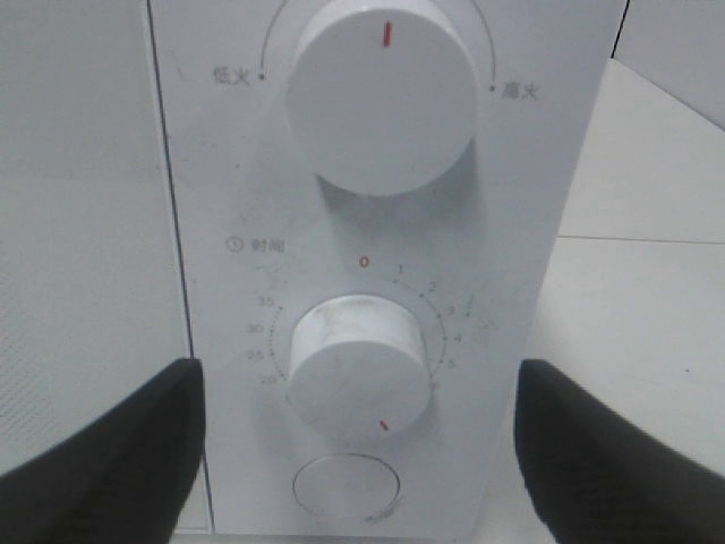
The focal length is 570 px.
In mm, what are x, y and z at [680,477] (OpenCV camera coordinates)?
(42, 30, 76)

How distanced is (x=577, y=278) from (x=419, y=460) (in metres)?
0.25

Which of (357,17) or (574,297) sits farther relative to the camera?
(574,297)

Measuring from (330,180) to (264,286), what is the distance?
1.76 inches

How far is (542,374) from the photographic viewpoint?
0.359 ft

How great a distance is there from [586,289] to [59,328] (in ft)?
1.07

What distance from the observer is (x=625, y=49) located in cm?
89.9

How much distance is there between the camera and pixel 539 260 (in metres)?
0.14

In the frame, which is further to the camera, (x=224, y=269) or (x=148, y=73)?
(x=224, y=269)

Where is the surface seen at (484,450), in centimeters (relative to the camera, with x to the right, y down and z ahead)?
(3.9, 6.4, 18.3)

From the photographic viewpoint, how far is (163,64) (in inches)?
4.67

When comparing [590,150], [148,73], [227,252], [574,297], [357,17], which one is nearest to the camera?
[357,17]

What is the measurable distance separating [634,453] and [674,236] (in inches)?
16.69

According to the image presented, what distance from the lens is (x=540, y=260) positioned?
0.14m

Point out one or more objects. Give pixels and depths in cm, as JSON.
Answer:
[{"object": "round button", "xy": [346, 487], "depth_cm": 19.0}, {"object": "power knob", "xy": [384, 98], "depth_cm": 10.6}]

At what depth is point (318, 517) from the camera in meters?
0.20

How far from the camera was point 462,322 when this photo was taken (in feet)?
0.51

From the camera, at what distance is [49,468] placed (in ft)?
0.24
